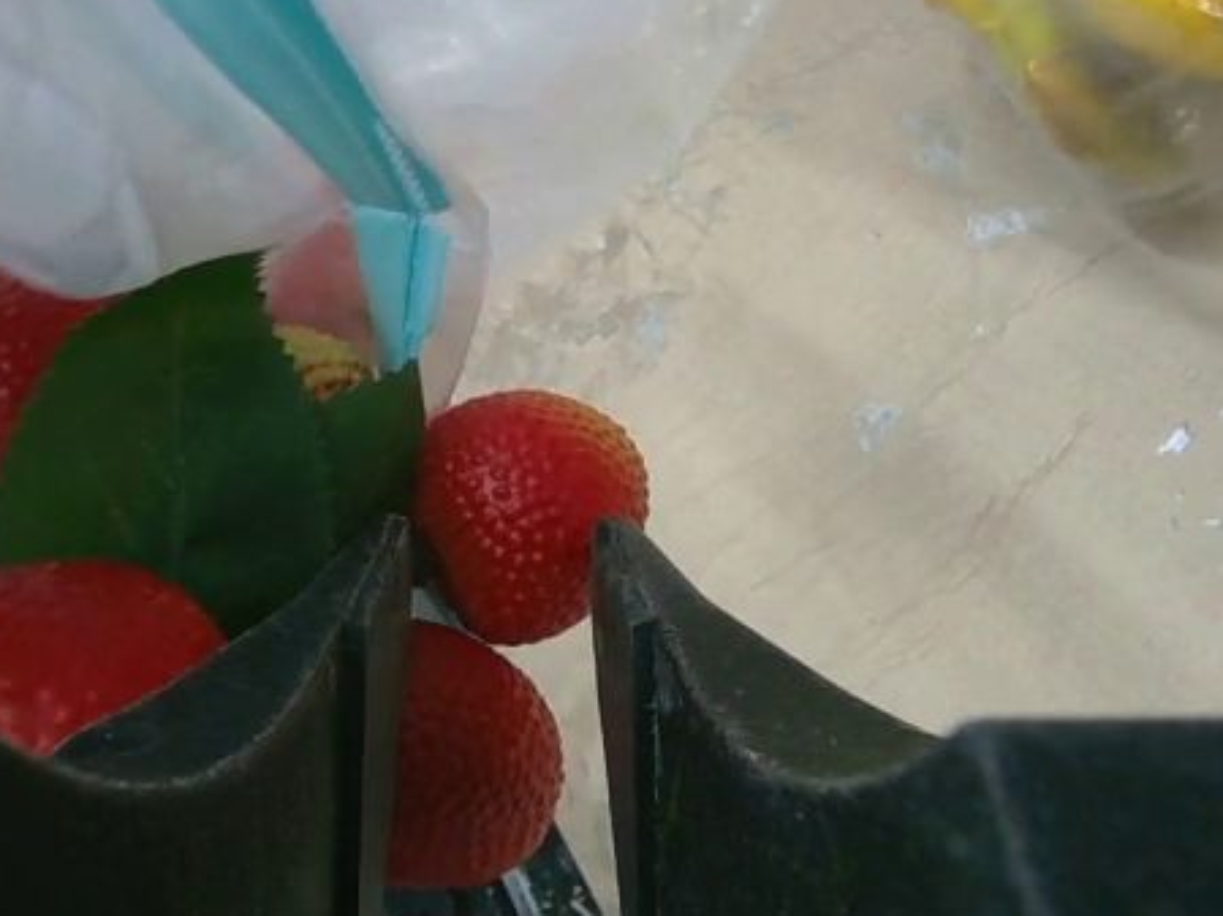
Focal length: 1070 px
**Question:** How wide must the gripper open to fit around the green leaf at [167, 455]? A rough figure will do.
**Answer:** Around 4 cm across.

